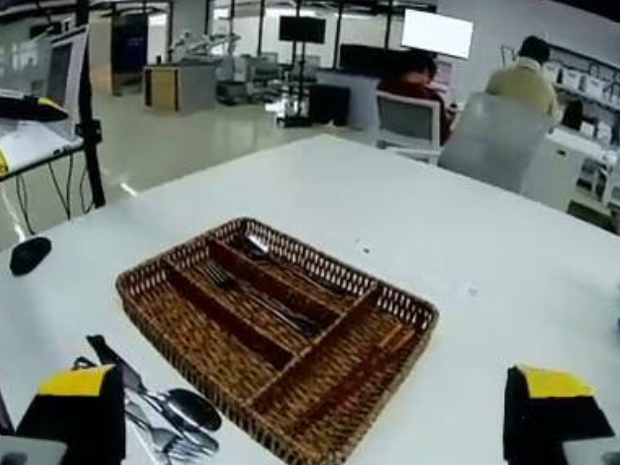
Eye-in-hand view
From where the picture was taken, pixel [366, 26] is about 481 centimetres away.
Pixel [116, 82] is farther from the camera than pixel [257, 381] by 474 centimetres.
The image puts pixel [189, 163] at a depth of 294 centimetres.
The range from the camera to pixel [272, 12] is 515 centimetres.
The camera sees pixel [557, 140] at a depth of 212 centimetres.
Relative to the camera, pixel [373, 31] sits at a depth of 480 centimetres.
